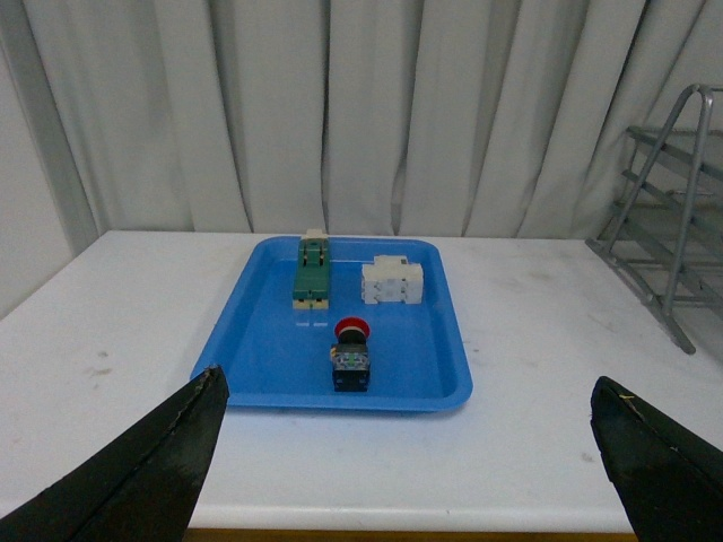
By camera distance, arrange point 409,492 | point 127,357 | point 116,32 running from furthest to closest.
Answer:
point 116,32, point 127,357, point 409,492

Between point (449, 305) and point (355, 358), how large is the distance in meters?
0.151

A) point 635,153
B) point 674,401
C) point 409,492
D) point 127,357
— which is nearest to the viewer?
point 409,492

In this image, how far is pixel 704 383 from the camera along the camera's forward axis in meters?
0.473

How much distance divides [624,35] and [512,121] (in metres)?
0.162

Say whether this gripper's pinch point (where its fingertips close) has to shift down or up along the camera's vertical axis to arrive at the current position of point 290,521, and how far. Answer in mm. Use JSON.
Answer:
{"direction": "down", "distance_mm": 166}

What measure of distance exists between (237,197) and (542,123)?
467 mm

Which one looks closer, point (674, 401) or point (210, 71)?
point (674, 401)

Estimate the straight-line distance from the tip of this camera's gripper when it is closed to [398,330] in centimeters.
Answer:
44.7

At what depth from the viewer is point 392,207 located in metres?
0.716

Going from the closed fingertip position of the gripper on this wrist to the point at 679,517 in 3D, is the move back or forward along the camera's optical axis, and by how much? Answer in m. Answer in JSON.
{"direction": "back", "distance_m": 0.027}

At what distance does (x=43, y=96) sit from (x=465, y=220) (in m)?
0.639

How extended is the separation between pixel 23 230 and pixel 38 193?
60mm

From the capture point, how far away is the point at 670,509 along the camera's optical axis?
77 mm

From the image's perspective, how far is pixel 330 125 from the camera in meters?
0.632

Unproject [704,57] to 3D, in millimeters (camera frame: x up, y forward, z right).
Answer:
(285, 579, 444)

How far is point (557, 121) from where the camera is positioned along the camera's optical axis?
0.628 meters

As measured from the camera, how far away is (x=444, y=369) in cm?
46.9

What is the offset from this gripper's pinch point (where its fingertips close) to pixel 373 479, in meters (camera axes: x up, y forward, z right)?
(-0.147, 0.273, 0.001)

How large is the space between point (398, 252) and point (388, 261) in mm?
69

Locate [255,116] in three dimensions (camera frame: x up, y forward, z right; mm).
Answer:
(223, 623, -146)

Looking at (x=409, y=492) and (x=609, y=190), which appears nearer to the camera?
(x=409, y=492)

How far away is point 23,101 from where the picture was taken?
59.2cm

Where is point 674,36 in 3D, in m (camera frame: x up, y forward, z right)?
(0.304, 0.564, 0.396)

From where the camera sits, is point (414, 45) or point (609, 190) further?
point (609, 190)

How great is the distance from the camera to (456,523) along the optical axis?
0.344 m

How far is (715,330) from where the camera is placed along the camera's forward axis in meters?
0.549
